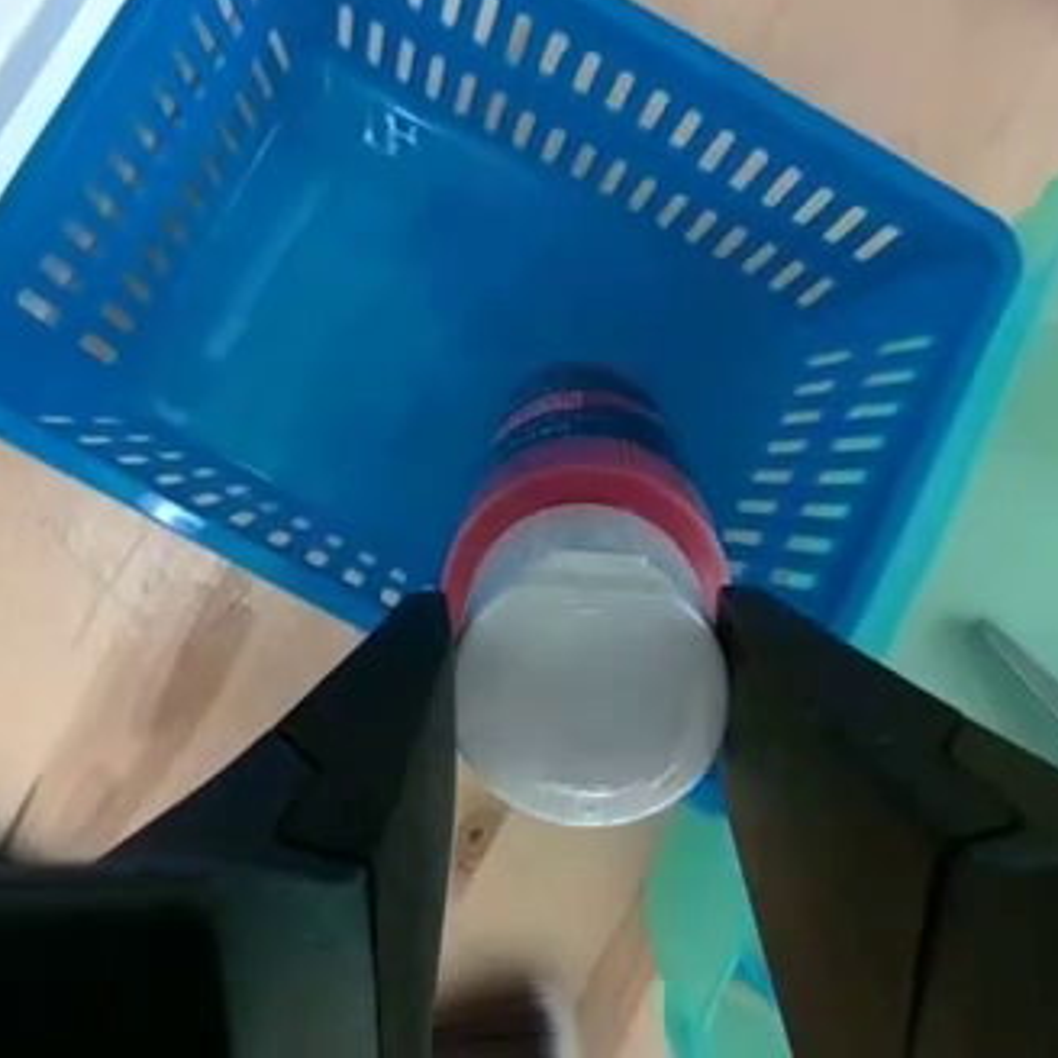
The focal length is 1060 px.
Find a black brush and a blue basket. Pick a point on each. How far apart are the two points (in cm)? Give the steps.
Black brush: at (491, 1011), depth ≈ 21.1 cm
Blue basket: at (404, 182), depth ≈ 22.6 cm
Difference in the image plane ≈ 17.2 cm
Depth difference = 22.6 - 21.1 = 1.5 cm
Total distance = √(difference in the image plane² + depth difference²) = √(17.2² + 1.5²) = 17.3 cm
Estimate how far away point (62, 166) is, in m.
0.165
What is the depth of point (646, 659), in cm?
9.7
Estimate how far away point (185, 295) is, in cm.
21.7
